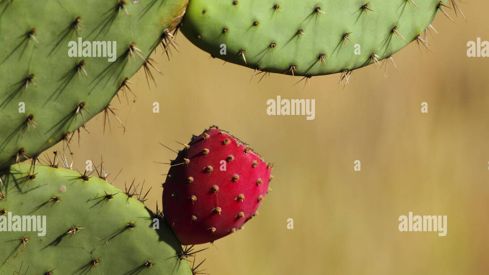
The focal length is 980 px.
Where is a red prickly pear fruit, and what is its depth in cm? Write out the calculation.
Location: (213, 187)
Edges: (177, 236), (244, 143)
Size in pixels = sqrt((244 - 177)^2 + (236 - 143)^2) = 115 px
Actual size: about 6.0 cm
Depth = focal length * actual size / size in pixels = 980 * 6.0 / 115 = 51.1 cm
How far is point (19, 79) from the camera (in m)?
0.48
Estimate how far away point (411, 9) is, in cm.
55.5
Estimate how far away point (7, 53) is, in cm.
47.6
